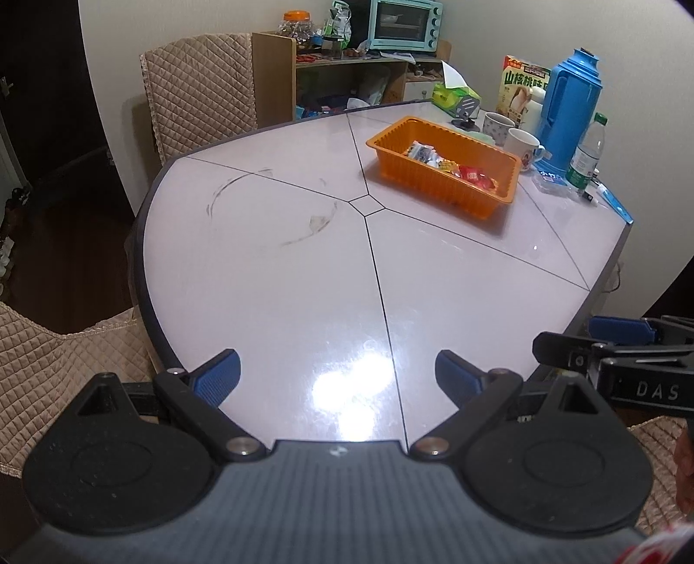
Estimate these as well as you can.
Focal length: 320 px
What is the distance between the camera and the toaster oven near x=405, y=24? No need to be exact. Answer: 1201mm
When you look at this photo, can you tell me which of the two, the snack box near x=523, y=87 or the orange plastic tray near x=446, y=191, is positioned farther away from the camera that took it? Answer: the snack box
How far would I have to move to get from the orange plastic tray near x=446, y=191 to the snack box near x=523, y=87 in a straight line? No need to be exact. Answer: 575mm
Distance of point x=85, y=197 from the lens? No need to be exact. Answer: 1722mm
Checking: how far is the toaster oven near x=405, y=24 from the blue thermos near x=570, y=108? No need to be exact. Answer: 1071mm
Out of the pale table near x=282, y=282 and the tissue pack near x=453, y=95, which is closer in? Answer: the pale table
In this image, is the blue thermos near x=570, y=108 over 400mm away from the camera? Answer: yes
